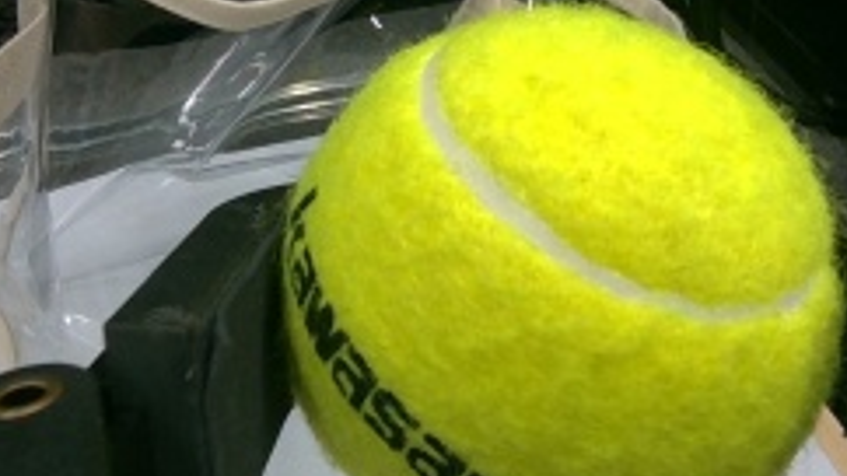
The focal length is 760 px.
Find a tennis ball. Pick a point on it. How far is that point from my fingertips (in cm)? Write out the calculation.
Where the fingertips would meet: pixel (541, 236), depth: about 11.2 cm
Tennis ball: pixel (561, 288), depth: about 6.6 cm
Forward = object depth - fingertip depth = 6.6 - 11.2 = -4.6 cm
Right of the fingertips: about -0.2 cm
Down from the fingertips: about 0.2 cm
Straight-line distance = sqrt(forward^2 + right^2 + down^2) = sqrt((-4.6)^2 + (-0.2)^2 + 0.2^2) = 4.6 cm
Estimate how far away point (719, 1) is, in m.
1.507
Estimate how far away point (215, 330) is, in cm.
6.8
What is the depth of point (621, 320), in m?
0.066
